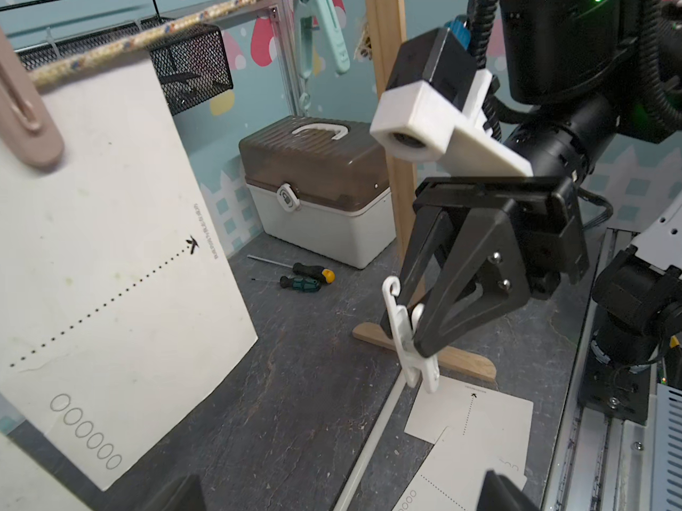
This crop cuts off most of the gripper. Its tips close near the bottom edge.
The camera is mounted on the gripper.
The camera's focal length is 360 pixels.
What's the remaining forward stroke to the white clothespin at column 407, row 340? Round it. ~10 centimetres
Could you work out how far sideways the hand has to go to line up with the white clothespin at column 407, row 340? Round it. right by 4 centimetres
